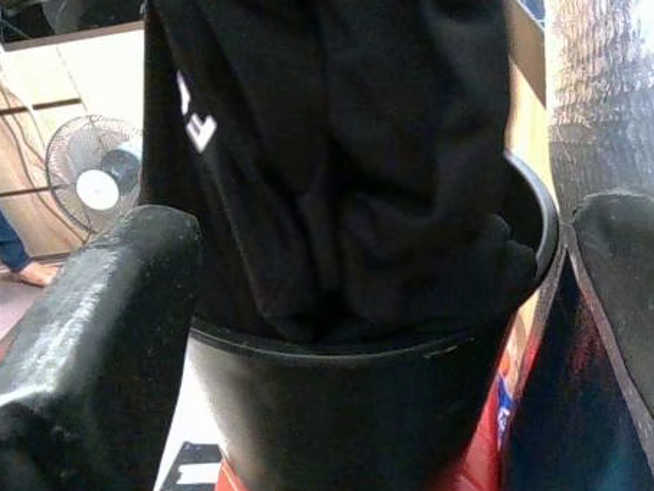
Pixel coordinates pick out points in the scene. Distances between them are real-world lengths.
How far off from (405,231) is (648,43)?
9.7cm

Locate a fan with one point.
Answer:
(104,173)

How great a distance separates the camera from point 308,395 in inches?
11.65

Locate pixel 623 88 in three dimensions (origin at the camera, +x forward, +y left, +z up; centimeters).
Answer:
(19.1, -10.0, 5.3)

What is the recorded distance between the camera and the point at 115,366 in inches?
2.54

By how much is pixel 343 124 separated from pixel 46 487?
0.480ft

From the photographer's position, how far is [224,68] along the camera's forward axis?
0.185m

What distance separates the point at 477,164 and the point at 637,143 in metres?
0.054

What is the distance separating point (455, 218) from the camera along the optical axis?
8.12 inches

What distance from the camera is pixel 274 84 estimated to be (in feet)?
0.590

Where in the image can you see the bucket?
(356,442)

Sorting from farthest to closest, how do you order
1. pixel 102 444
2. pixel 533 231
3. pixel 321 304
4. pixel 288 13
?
pixel 533 231 > pixel 321 304 > pixel 288 13 > pixel 102 444

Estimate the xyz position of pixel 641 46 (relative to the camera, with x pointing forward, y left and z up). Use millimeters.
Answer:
(179, -100, 63)

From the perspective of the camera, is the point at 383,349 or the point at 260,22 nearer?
the point at 260,22

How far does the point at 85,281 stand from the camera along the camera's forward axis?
0.225 feet

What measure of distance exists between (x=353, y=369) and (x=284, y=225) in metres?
0.088

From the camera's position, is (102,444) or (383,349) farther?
(383,349)

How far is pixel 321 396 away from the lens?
0.969 ft

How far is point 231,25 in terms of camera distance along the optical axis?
0.170 m
